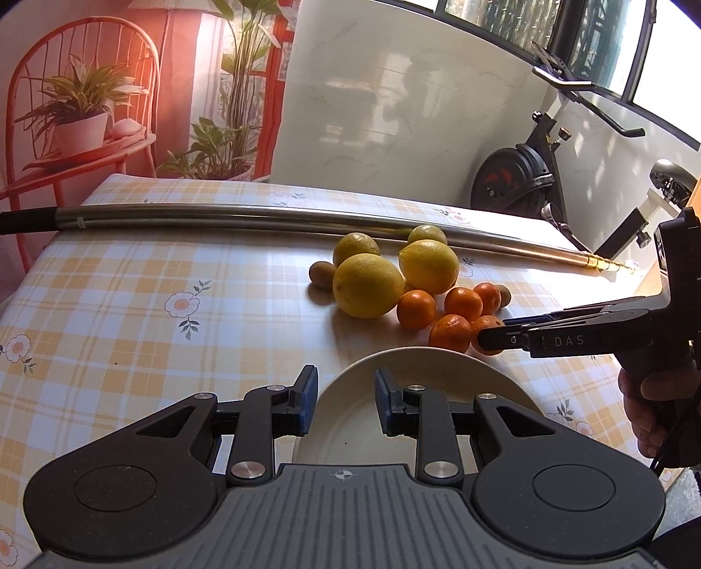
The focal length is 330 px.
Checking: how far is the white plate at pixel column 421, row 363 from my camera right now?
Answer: 24.1 cm
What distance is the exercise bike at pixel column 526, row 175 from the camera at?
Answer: 113.0 cm
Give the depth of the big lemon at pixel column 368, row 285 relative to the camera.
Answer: 26.3 cm
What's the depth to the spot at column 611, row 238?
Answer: 77.9 cm
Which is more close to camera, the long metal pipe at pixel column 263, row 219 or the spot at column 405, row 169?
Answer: The long metal pipe at pixel column 263, row 219
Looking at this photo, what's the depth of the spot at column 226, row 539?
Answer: 4.0 cm
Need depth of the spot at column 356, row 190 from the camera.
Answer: 152.7 cm
